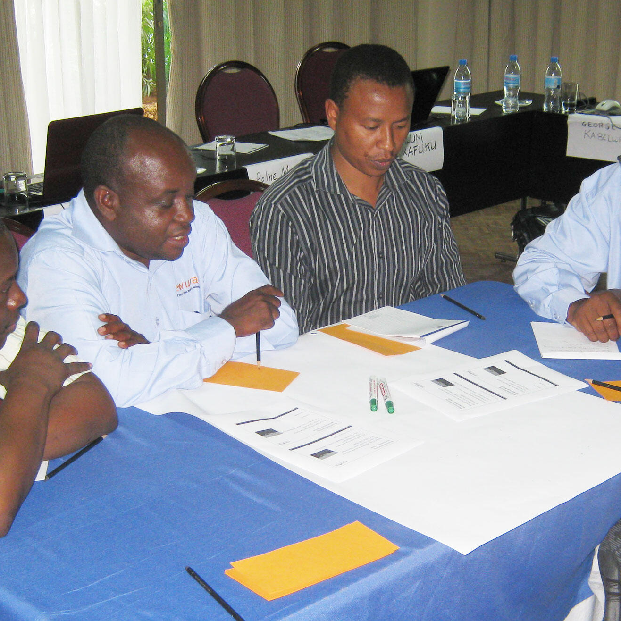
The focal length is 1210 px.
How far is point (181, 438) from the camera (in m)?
1.88
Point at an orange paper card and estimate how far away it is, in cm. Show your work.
Location: (311, 561)
Endpoints: (229, 577), (390, 541)
Size in the image = sqrt((390 - 229)**2 + (577 - 541)**2) = 165 px
True size ~ 21.6 cm
Depth = focal length * true size / size in the image = 1210 * 21.6 / 165 = 158.4 cm
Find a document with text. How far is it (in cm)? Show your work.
Location: (488, 386)
Endpoints: (393, 386), (583, 381)
Size in the image = sqrt((583 - 393)**2 + (386 - 381)**2) = 190 px
True size ~ 32.2 cm
Depth = focal length * true size / size in the image = 1210 * 32.2 / 190 = 205.1 cm
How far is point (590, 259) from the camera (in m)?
2.62
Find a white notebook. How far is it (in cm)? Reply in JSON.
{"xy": [570, 344], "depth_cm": 226.4}
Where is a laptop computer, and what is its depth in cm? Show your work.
Location: (68, 155)
Endpoints: (40, 197), (104, 112)
Size in the image = sqrt((104 - 40)**2 + (197 - 112)**2) = 106 px
True size ~ 27.0 cm
Depth = focal length * true size / size in the image = 1210 * 27.0 / 106 = 308.2 cm
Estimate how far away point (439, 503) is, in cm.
170.6
